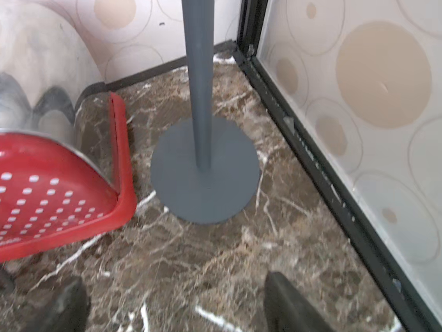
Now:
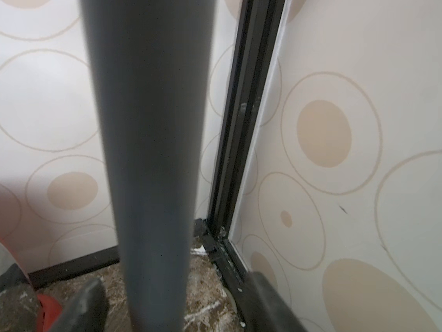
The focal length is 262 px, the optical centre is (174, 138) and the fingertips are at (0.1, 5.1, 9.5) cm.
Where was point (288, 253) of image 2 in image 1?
[310, 45]
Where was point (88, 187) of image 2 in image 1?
[127, 5]
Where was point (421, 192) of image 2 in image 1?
out of view
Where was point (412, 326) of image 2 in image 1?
[404, 61]
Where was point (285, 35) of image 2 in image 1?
out of view
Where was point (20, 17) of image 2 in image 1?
out of view
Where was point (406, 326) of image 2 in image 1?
[400, 64]
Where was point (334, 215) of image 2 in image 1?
out of view
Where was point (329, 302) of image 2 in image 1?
[340, 73]
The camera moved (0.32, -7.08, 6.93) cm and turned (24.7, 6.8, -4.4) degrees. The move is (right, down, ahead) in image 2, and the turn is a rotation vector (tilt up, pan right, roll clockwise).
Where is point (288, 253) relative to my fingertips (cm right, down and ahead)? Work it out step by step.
In image 1: (310, 45)
Lens distortion: small, but non-square pixels can throw off triangulation
Depth by eye ≈ 31.1 cm
Right of the camera ≈ 13.5 cm
Down from the camera ≈ 12.7 cm
From the fingertips = (right, down, depth) - fingertips = (13.5, 12.7, 31.1) - (0.1, 5.1, 9.5) = (13.4, 7.6, 21.6) cm
Between the fingers? no
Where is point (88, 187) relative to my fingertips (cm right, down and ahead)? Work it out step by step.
In image 1: (127, 5)
Lens distortion: small, but non-square pixels can throw off triangulation
Depth by eye ≈ 32.7 cm
Right of the camera ≈ -10.8 cm
Down from the camera ≈ 5.7 cm
From the fingertips = (right, down, depth) - fingertips = (-10.8, 5.7, 32.7) - (0.1, 5.1, 9.5) = (-10.9, 0.6, 23.2) cm
Between the fingers? no
